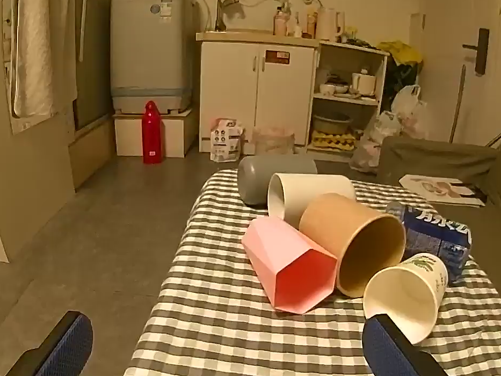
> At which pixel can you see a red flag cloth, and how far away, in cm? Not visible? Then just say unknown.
unknown
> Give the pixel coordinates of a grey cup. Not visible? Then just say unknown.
<265, 174>
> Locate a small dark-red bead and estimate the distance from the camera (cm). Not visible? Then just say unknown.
unknown
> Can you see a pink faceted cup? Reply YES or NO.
YES
